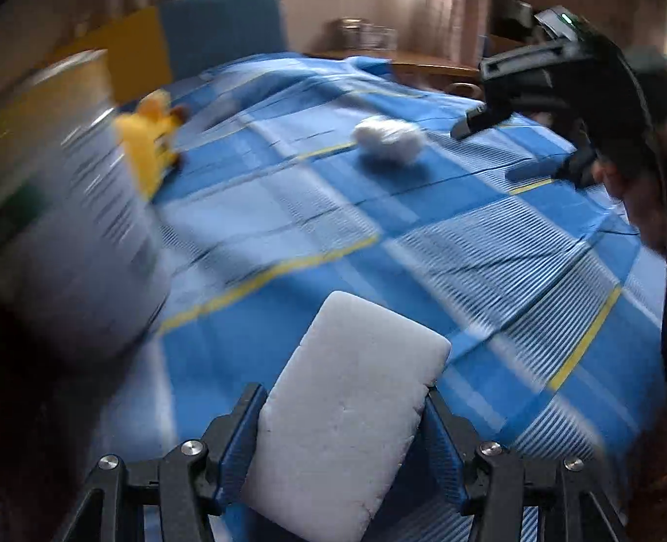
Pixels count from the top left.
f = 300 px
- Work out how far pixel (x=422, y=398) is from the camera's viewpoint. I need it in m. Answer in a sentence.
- From the viewpoint of this photo, pixel (x=422, y=398) is 0.101 meters away.
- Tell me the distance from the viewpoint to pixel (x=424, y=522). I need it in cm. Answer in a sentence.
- Seen from the camera, pixel (x=424, y=522) lies at a depth of 9.1 centimeters.
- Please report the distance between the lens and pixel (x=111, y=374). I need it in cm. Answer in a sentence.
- Looking through the camera, pixel (x=111, y=374) is about 14.3 centimeters away.
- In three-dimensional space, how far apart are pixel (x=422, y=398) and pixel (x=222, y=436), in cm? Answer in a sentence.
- distance from pixel (x=422, y=398) to pixel (x=222, y=436) is roughly 7.2 centimeters
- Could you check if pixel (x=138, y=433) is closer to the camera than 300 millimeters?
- Yep.
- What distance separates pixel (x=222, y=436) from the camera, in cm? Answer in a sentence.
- Pixel (x=222, y=436) lies at roughly 7.7 centimeters from the camera.
